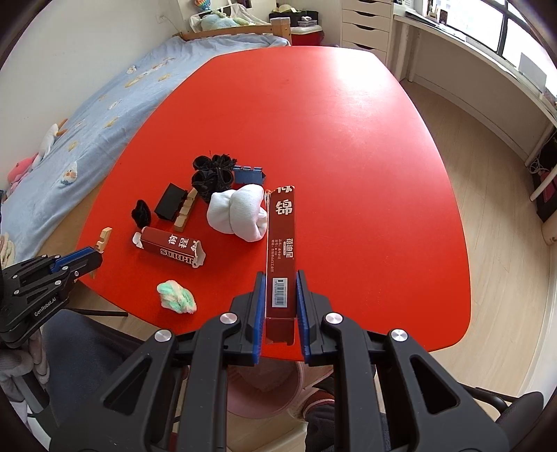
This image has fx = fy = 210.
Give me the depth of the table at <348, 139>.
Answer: 251 millimetres.
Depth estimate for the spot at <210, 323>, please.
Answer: 75 millimetres.
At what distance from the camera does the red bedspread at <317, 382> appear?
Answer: There isn't a red bedspread in this view.
